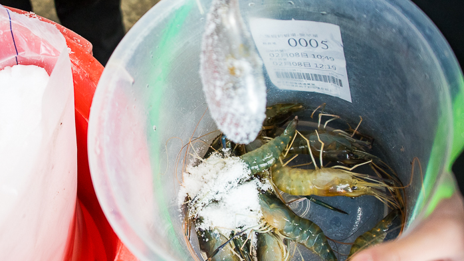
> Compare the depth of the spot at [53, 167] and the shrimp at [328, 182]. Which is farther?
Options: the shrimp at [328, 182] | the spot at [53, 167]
the shrimp at [328, 182]
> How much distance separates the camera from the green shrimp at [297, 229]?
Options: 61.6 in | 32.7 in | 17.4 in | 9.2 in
17.4 in
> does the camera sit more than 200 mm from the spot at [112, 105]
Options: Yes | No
Yes
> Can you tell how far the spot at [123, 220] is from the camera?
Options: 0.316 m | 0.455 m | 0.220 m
0.316 m
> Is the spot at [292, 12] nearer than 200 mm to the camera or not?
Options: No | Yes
No
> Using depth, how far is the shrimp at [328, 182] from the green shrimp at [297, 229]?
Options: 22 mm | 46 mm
46 mm
